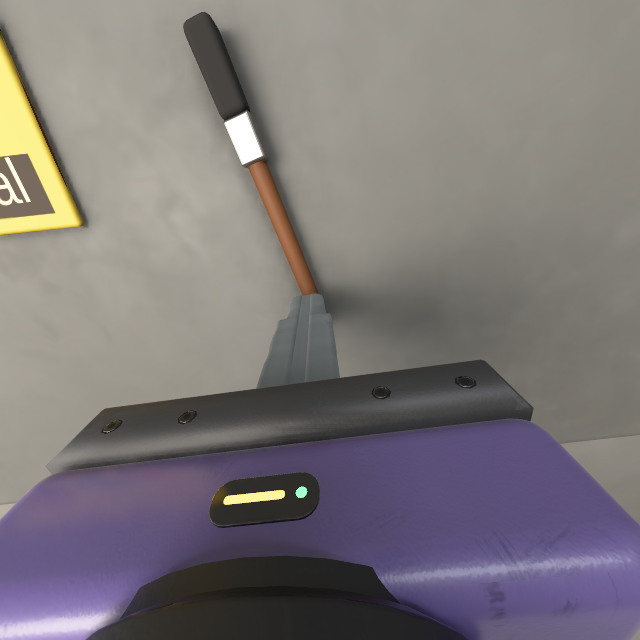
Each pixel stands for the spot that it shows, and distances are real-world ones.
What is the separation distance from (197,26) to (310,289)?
0.148 m

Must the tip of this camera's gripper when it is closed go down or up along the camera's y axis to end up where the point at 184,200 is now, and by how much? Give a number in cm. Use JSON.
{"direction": "up", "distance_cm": 7.5}

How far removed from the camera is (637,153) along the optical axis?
0.172 meters

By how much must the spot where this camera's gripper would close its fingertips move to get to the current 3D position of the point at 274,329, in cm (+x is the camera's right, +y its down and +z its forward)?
(-3.0, 1.4, 3.8)

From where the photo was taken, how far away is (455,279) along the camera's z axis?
8.11 inches

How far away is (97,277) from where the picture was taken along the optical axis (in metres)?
0.204

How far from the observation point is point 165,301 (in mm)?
212

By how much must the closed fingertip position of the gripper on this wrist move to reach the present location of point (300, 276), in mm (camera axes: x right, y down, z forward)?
(-7, -25, 7)

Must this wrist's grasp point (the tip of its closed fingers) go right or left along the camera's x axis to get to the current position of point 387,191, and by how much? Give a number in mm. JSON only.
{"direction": "right", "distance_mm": 52}

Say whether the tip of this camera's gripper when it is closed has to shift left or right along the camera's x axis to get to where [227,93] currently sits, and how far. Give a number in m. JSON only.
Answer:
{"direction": "left", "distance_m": 0.042}

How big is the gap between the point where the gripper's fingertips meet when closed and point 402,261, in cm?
7.9

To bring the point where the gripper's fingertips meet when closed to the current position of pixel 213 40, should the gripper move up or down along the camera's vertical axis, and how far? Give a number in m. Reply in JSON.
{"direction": "up", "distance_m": 0.133}

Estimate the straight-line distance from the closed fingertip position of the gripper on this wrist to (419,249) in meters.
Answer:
0.092

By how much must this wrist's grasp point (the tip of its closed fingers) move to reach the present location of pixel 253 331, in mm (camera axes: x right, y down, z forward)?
(-48, 16, 38)

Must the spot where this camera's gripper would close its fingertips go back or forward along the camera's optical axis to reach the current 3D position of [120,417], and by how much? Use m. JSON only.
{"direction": "back", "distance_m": 0.111}

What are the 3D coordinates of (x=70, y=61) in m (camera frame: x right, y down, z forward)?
(-0.141, -0.146, 0.152)

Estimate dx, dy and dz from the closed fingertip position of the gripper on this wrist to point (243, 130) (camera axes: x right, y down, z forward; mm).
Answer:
(-36, -101, -33)

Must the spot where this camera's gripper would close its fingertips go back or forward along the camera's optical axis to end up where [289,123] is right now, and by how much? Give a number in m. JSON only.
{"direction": "back", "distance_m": 0.021}
